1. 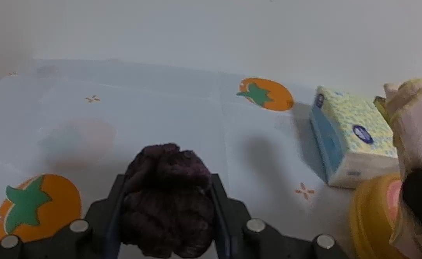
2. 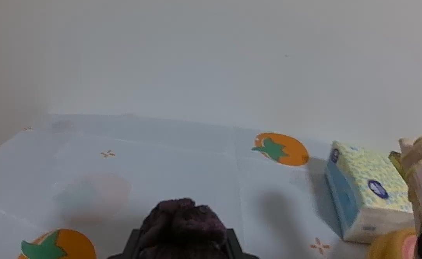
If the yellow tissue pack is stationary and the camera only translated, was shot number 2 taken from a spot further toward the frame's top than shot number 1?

yes

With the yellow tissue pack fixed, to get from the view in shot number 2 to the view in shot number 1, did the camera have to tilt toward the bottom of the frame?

yes

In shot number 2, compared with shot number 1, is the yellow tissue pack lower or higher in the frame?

lower

